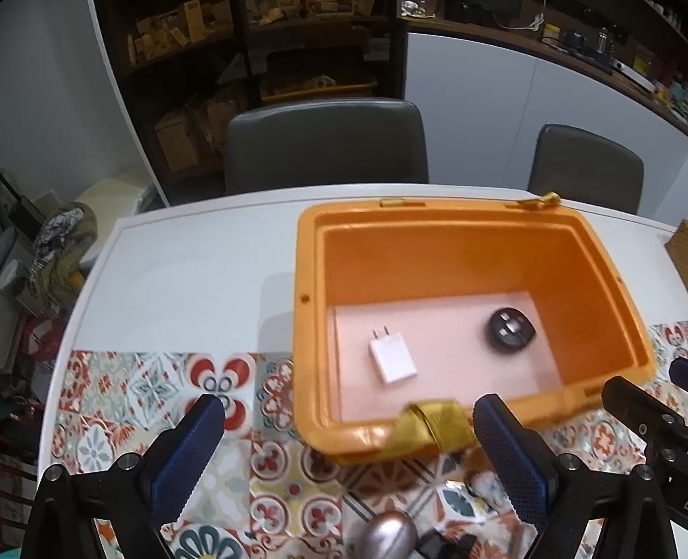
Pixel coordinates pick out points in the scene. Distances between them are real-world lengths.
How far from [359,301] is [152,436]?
0.29 meters

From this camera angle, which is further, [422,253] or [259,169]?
[259,169]

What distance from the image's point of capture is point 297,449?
0.27 metres

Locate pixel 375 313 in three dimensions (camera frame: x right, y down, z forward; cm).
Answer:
(3.6, 3.8, 34.8)

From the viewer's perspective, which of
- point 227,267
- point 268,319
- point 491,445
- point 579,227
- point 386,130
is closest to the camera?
point 491,445

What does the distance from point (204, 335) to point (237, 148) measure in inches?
13.74

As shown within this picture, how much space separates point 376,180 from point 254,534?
57.9cm

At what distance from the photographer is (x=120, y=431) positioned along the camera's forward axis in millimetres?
273

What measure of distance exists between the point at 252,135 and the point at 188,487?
0.56m

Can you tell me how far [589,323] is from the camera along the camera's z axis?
23.8 centimetres

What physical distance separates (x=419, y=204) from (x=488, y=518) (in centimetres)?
31.1

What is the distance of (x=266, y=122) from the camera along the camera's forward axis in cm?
49.7

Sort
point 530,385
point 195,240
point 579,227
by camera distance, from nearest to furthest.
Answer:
point 579,227 < point 530,385 < point 195,240

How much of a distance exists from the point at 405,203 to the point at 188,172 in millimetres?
1032

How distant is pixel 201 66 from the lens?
1012 millimetres

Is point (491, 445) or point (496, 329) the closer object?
point (491, 445)

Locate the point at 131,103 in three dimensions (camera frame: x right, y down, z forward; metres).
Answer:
(-0.677, -0.588, 0.701)

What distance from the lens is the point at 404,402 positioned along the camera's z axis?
0.940 feet

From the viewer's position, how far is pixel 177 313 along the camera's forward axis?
14.74 inches

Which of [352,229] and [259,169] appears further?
[259,169]

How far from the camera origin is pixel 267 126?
50.1cm

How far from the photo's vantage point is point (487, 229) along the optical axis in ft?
0.88

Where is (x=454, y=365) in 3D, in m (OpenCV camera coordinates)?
(0.118, 0.090, 0.307)
